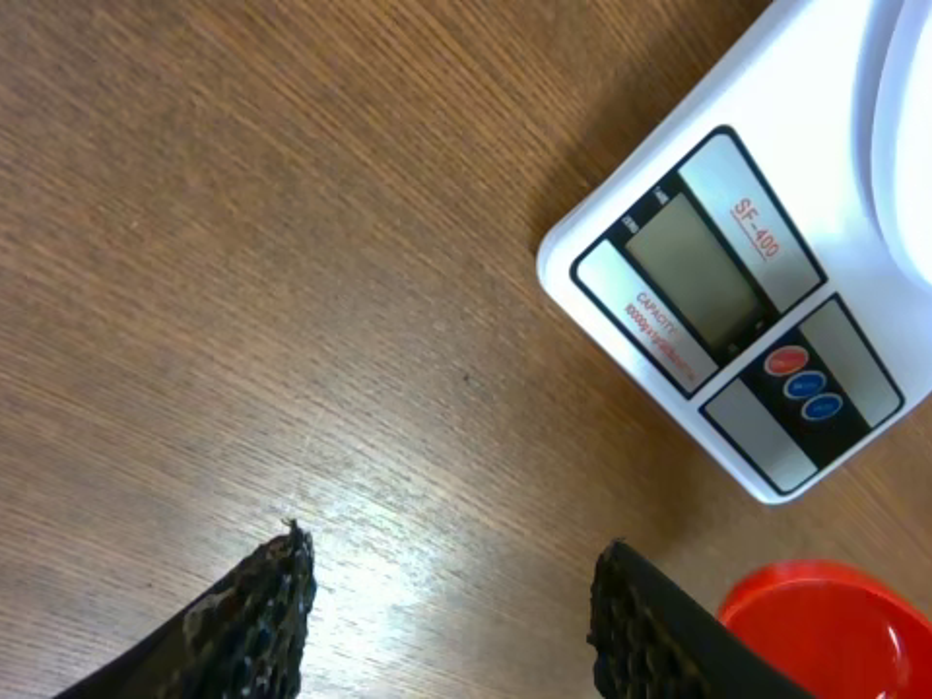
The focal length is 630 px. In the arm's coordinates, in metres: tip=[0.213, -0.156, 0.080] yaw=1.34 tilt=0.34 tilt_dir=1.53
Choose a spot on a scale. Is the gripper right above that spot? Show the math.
Scale: at (779, 268)
Where the gripper would land: (351, 348)
Gap right in the image ≈ 0.124 m
Gap up in the image ≈ 0.021 m
Image right, in the arm's axes = (cos(yaw), sin(yaw)) = (cos(1.34), sin(1.34)) = (0.229, 0.973)
Image up, in the arm's axes = (-sin(yaw), cos(yaw)) = (-0.973, 0.229)
Move = gap right × image right + gap up × image up = 0.124 × (0.229, 0.973) + 0.021 × (-0.973, 0.229) = (0.008, 0.125) m
New position = tip + move = (0.213, -0.156) + (0.008, 0.125) = (0.221, -0.031) m
Length of the move = √(0.008² + 0.125²) = 0.125 m
Lined up (within 0.02 m)? 0.125 ≥ 0.02, so no
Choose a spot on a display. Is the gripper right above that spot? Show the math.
Display: at (676, 249)
Where the gripper would land: (351, 348)
Gap right in the image ≈ 0.088 m
Gap up in the image ≈ 0.028 m
Image right, in the arm's axes = (cos(yaw), sin(yaw)) = (cos(1.34), sin(1.34)) = (0.229, 0.973)
Image up, in the arm's axes = (-sin(yaw), cos(yaw)) = (-0.973, 0.229)
Move = gap right × image right + gap up × image up = 0.088 × (0.229, 0.973) + 0.028 × (-0.973, 0.229) = (-0.007, 0.092) m
New position = tip + move = (0.213, -0.156) + (-0.007, 0.092) = (0.206, -0.064) m
Length of the move = √((-0.007)² + 0.092²) = 0.092 m
Lined up (within 0.02 m)? 0.092 ≥ 0.02, so no
